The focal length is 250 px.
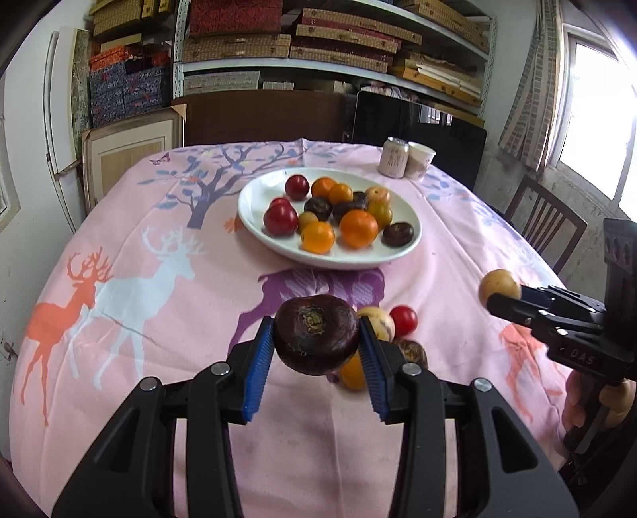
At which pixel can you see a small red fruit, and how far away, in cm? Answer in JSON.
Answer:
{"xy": [403, 320], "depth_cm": 20.9}

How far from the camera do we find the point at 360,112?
1.05m

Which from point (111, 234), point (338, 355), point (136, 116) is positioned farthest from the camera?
point (136, 116)

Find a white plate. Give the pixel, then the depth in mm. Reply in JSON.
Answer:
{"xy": [254, 199], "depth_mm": 332}

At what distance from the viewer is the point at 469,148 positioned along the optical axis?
1237mm

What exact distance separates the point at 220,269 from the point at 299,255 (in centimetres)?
9.2

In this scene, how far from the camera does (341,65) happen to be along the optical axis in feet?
3.13

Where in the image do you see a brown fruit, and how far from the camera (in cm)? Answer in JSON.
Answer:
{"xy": [412, 352], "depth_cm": 18.2}

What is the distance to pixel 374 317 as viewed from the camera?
196 mm

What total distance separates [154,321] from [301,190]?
0.889 ft

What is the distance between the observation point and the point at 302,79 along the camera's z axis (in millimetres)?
1057

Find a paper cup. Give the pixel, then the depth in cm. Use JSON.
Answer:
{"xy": [419, 160], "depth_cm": 51.4}

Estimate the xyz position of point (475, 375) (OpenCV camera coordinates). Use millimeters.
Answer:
(158, 111, 185)

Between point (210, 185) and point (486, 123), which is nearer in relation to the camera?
point (210, 185)

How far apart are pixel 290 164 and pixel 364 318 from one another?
1.575ft

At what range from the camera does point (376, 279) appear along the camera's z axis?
274 mm

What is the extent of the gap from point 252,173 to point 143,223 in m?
0.24

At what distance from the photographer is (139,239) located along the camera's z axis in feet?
0.87

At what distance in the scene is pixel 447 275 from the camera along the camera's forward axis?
29.4cm

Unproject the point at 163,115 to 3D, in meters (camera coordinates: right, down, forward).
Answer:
(-0.734, -0.714, 0.862)

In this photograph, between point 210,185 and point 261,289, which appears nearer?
point 261,289

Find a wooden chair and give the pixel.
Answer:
[543, 227]

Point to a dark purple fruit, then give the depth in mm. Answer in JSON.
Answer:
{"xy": [316, 339], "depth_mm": 104}
